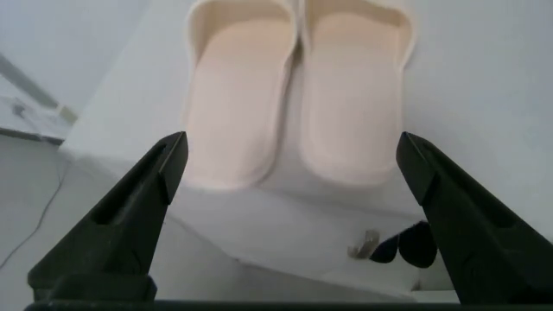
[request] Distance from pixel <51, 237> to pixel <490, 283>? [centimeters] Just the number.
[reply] 110.1
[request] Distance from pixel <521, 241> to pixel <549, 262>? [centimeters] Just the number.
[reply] 0.6
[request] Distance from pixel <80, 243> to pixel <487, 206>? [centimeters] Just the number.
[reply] 11.0
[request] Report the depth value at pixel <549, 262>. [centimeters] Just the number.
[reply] 6.4
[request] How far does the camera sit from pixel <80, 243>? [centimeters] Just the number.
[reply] 6.7
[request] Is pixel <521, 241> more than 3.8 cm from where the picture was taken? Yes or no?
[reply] yes
